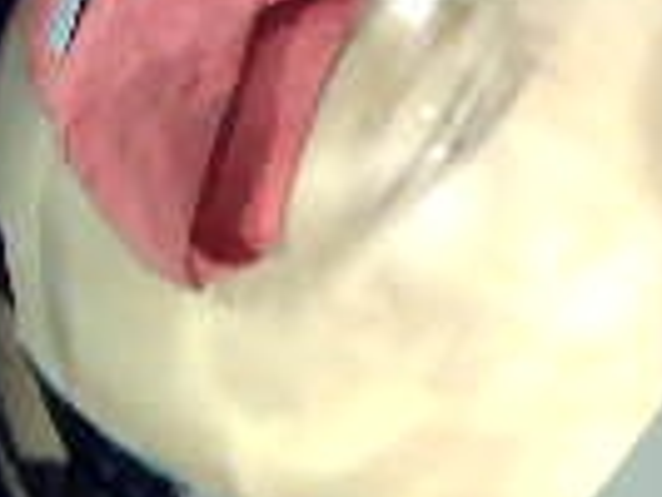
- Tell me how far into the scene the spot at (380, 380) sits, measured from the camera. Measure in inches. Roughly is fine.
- about 10 in
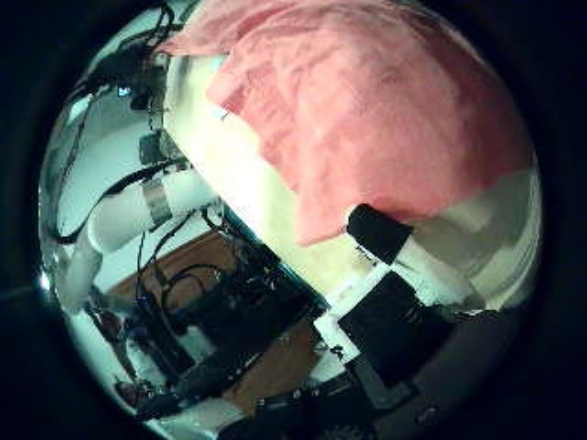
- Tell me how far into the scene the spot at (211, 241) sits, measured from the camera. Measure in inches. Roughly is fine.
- about 56 in
